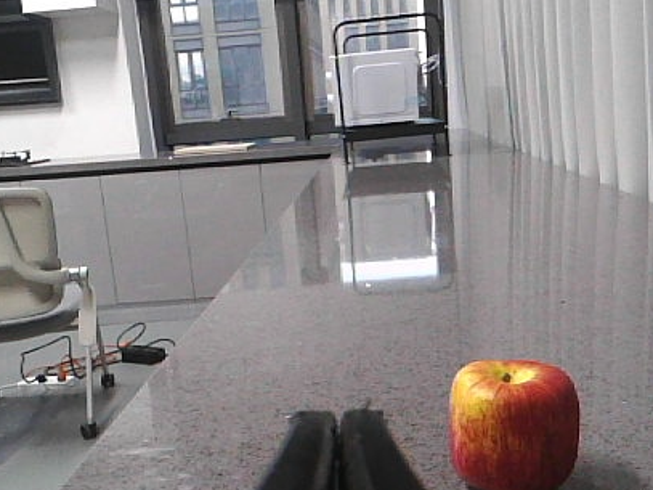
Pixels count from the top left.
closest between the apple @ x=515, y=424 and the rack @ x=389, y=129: apple
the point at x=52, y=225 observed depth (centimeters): 251.5
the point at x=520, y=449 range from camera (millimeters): 380
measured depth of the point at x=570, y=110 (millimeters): 1814
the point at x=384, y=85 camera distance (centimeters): 263.9
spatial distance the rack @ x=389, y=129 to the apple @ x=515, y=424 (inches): 88.5
